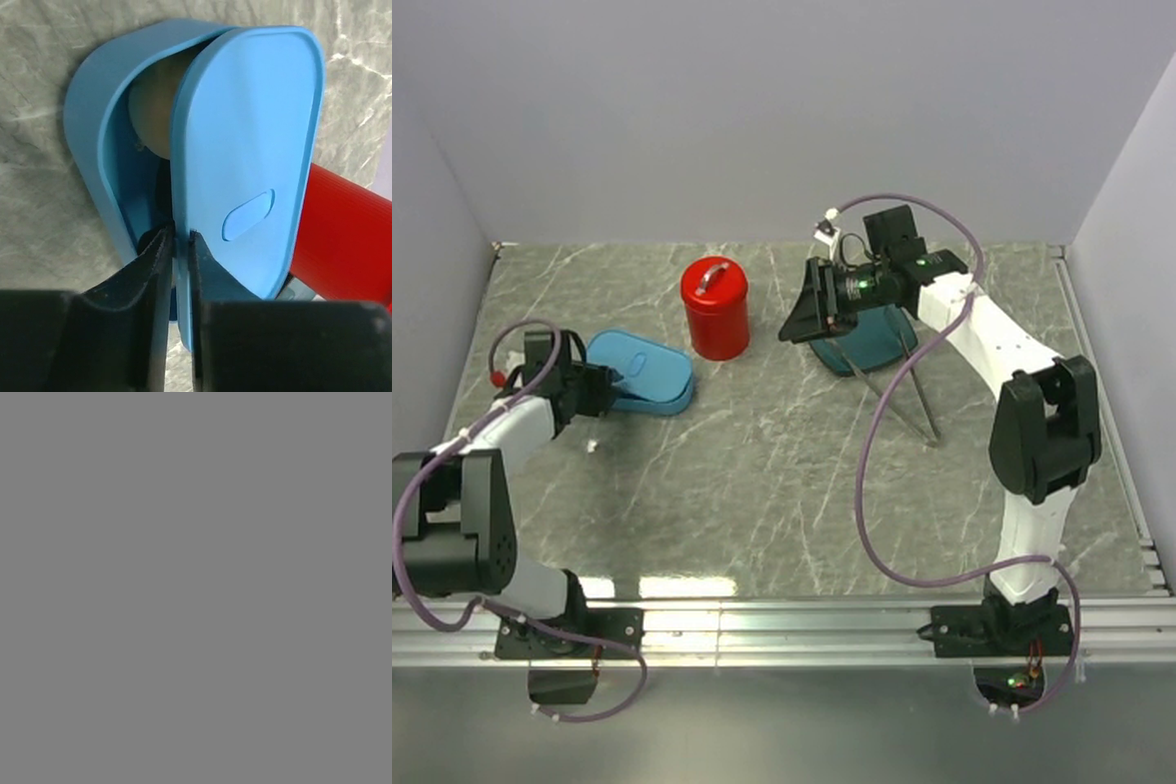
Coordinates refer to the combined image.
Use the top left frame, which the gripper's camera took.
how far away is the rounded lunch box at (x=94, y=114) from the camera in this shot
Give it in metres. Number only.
0.116
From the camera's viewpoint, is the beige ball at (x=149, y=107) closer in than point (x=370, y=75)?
yep
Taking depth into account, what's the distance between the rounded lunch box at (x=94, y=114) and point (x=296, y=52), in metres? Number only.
0.097
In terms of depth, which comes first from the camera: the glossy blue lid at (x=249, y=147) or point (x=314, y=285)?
glossy blue lid at (x=249, y=147)
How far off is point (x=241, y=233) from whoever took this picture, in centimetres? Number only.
18.0
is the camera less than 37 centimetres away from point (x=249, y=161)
yep
